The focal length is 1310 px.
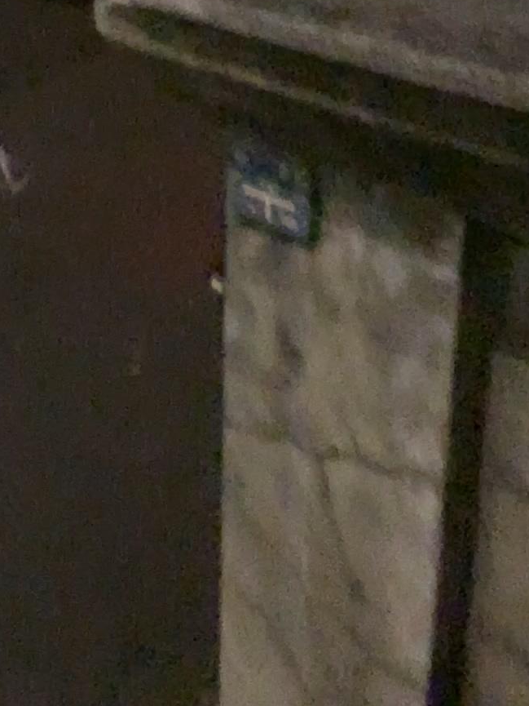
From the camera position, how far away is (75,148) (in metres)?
4.12

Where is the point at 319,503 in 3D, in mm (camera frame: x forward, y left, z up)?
(1299, -53, -143)

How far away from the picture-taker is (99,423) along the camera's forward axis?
258 centimetres

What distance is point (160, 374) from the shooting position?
9.08 ft

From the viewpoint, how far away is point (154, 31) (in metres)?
1.14

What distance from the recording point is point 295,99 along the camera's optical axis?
1.05m

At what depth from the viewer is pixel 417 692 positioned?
1283 mm

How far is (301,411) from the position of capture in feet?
4.21

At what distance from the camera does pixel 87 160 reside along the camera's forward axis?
402 centimetres

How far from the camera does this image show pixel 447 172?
100 centimetres

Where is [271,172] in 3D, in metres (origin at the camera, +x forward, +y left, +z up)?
(1.19, -0.01, 0.16)
